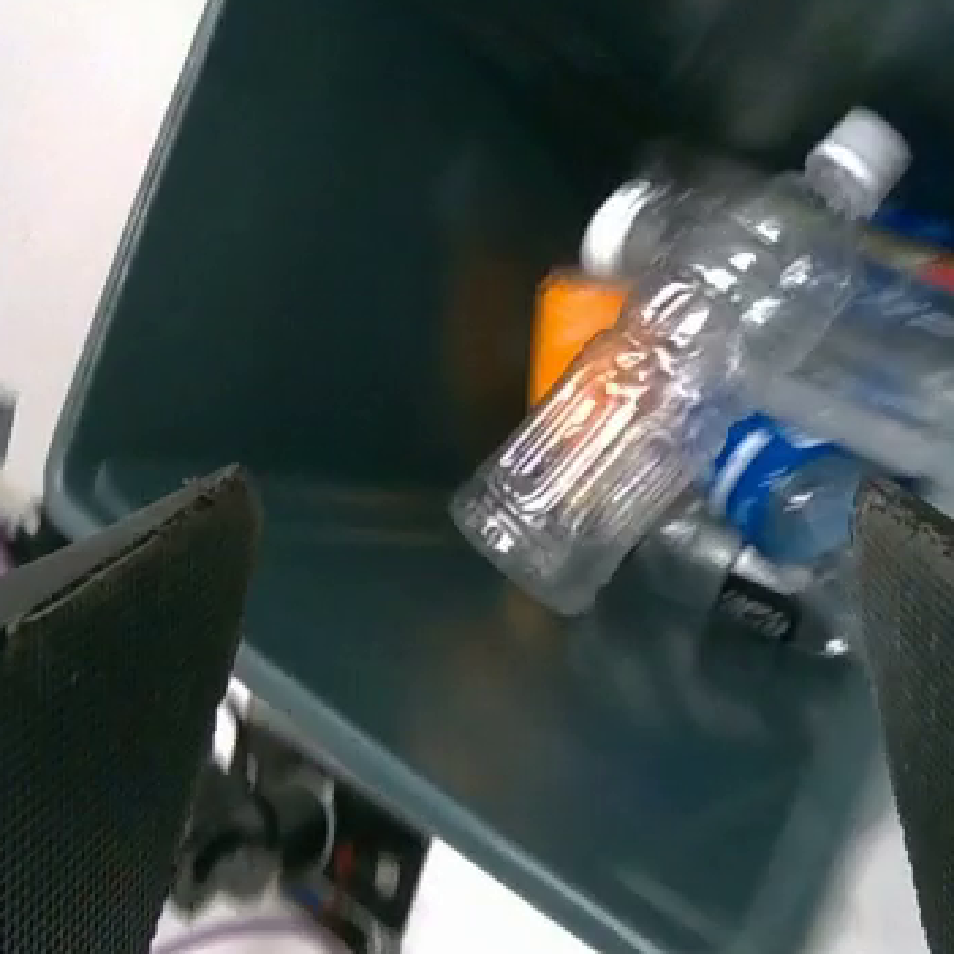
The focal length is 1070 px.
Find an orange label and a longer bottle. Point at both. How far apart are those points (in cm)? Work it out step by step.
Orange label: pixel (574, 305), depth: about 50.2 cm
Longer bottle: pixel (732, 308), depth: about 44.3 cm
Offset across the image: about 6.7 cm
Depth offset = 50.2 - 44.3 = 5.9 cm
Straight-line distance = sqrt(offset across the image^2 + depth offset^2) = sqrt(6.7^2 + 5.9^2) = 8.9 cm
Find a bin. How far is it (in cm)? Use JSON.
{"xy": [466, 14], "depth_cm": 45.1}
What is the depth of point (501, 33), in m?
0.463
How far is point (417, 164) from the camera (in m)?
0.464
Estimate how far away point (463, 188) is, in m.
0.486
